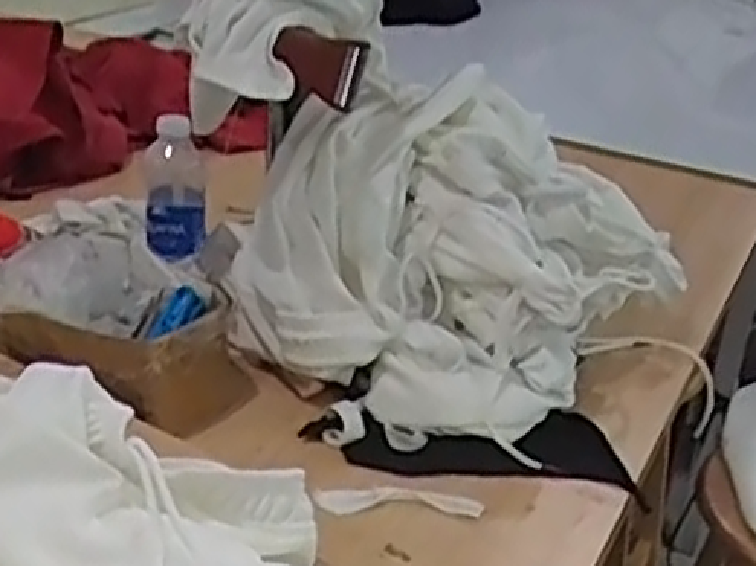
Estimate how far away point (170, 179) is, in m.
1.008
